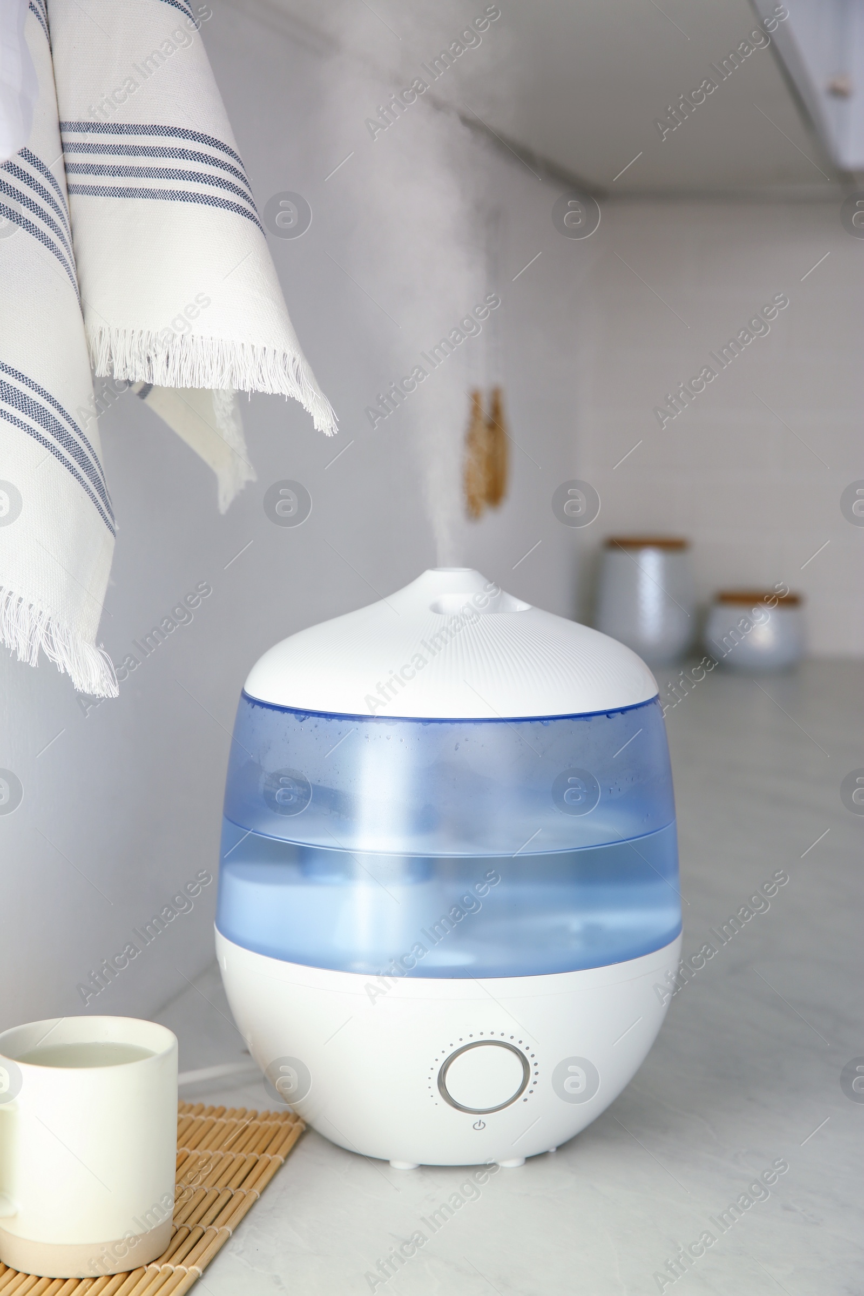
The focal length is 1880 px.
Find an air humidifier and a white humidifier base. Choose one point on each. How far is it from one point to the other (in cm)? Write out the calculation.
Air humidifier: at (450, 873), depth ≈ 86.7 cm
White humidifier base: at (446, 1053), depth ≈ 88.2 cm
Offset across the image ≈ 8.6 cm
Depth offset = 88.2 − 86.7 = 1.5 cm
Total distance = √(offset across the image² + depth offset²) = √(8.6² + 1.5²) = 8.7 cm
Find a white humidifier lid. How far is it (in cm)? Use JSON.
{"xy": [451, 657], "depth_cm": 88.4}
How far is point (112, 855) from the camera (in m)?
1.07
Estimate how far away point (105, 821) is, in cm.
106.4
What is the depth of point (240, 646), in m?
1.24
